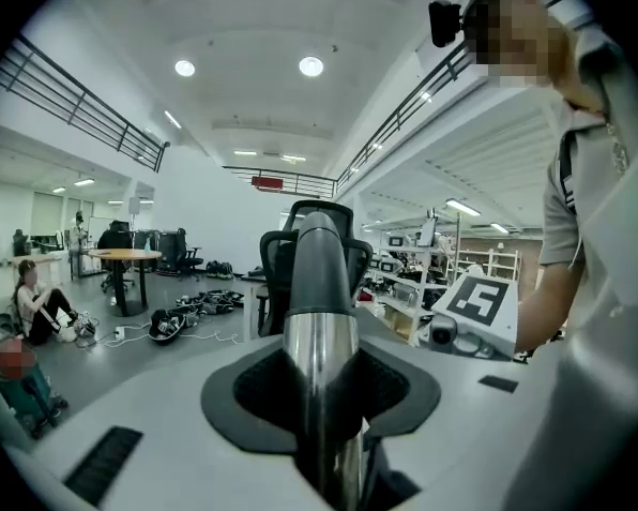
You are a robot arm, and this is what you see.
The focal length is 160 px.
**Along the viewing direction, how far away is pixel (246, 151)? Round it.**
That's 719 cm.

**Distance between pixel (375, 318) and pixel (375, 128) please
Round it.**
About 517 cm, straight-line.

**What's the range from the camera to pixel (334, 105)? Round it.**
Estimated at 405 cm.

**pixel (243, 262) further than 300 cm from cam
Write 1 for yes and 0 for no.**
1

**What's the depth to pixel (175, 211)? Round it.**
339 cm.

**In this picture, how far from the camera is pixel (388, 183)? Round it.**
About 289 cm from the camera.

